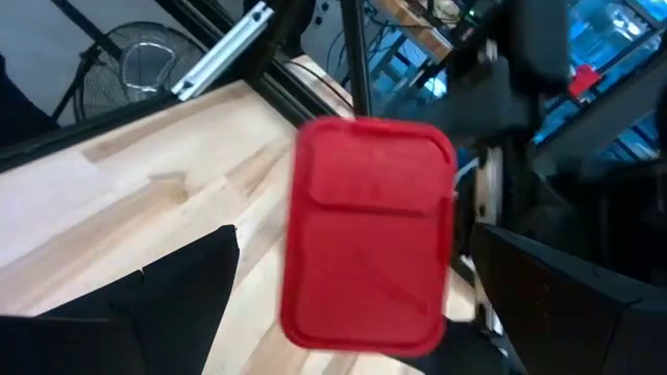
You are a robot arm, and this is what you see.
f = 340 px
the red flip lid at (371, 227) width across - 5 centimeters
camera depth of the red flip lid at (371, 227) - 10 centimeters
